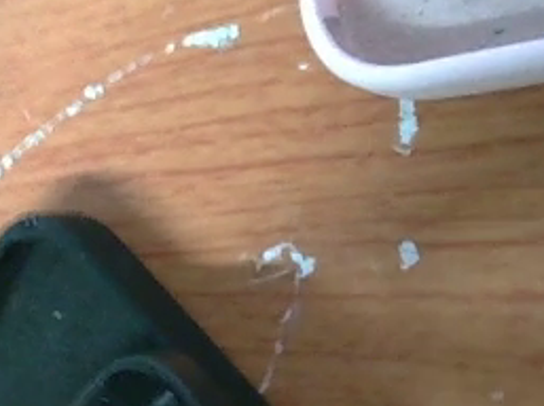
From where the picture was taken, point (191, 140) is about 135 millimeters away.
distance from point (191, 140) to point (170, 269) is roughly 22 millimeters
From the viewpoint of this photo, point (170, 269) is 137 millimeters away.
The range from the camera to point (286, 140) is 125 millimeters.
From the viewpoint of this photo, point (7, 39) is 158 millimeters away.
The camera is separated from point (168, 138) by 137 millimeters.
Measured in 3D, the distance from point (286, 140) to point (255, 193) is 10 millimeters.
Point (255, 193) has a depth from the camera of 128 millimeters.
